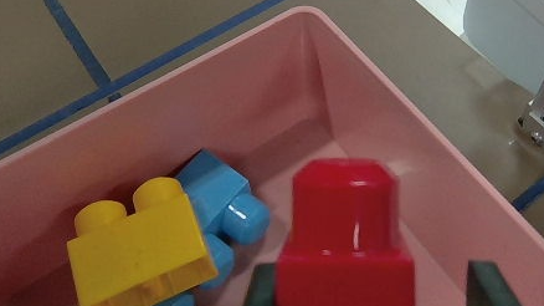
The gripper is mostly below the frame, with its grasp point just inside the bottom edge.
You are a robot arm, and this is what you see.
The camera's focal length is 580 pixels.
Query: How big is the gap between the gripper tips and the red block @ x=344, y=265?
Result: approx. 3.5 centimetres
